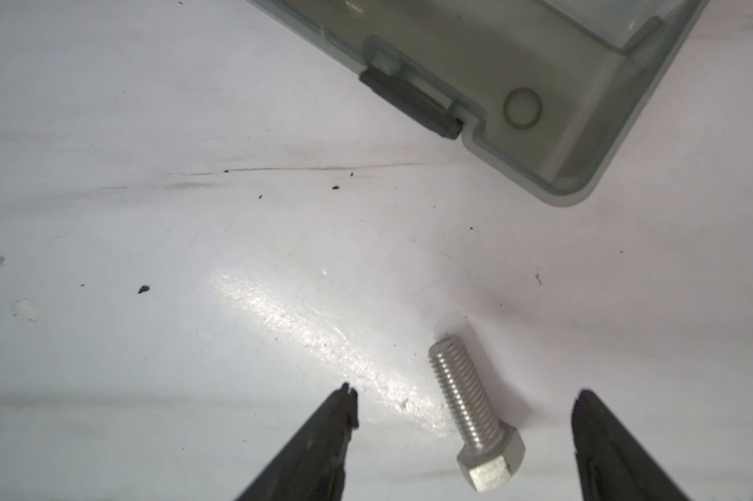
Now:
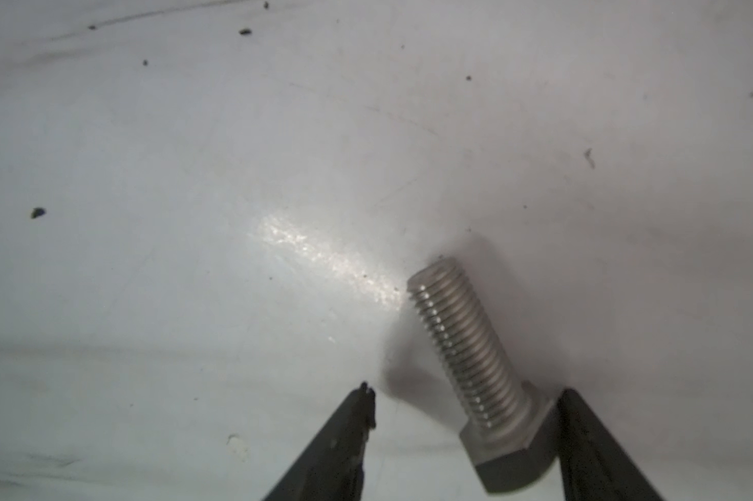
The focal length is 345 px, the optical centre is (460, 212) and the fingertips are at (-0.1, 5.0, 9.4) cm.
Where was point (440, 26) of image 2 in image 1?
[457, 198]
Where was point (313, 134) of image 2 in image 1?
[370, 251]
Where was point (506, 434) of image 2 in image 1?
[488, 451]
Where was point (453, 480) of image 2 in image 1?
out of view
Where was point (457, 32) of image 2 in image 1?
[466, 203]
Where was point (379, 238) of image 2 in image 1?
[407, 320]
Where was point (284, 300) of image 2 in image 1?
[332, 361]
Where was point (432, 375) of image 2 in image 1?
[436, 418]
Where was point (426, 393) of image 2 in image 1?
[430, 431]
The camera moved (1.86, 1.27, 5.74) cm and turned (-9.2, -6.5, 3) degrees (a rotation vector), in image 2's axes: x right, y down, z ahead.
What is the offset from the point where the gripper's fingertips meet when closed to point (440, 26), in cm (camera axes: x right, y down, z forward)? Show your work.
Same point in image 1: (457, 198)
Lens distortion: small
Without the rotation = (457, 198) rotated by (9.2, 6.5, -3) degrees = (494, 141)
Parallax in y = 141 − 26 = 115 px
Pixels from centre = 141 − 212 = -71 px
Depth = (focal length × move down − pixels from centre × move ahead) / parallax = (345 × 1.27 − (-71) × 5.74) / 115 = (438.15 − (-407.54)) / 115 = 845.69 / 115 = 7.4 cm
Right of the camera ≈ -0.4 cm
Down from the camera ≈ -3.7 cm
Offset = (right, down, depth) − fingertips = (-0.4, -3.7, 7.4) − (-0.1, 5.0, 9.4) = (-0.3, -8.7, -2.0) cm
Between the fingers? no
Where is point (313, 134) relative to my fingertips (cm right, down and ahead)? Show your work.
Same point in image 1: (370, 251)
Lens distortion: small
Without the rotation = (370, 251) rotated by (9.2, 6.5, -3) degrees = (412, 199)
Parallax in x = 412 − 313 = 99 px
Pixels from centre = 412 − 460 = -48 px
Depth = (focal length × move right − pixels from centre × move ahead) / parallax = (345 × 1.86 − (-48) × 5.74) / 99 = (641.7 − (-275.52)) / 99 = 917.22 / 99 = 9.3 cm
Right of the camera = (x − centre x) × depth / focal length = (313 − 460) × 9.3 / 345 = -4.0 cm
Down from the camera = (y − centre y) × depth / focal length = (134 − 212) × 9.3 / 345 = -2.1 cm
Offset = (right, down, depth) − fingertips = (-4.0, -2.1, 9.3) − (-0.1, 5.0, 9.4) = (-3.9, -7.1, -0.1) cm
Between the fingers? no
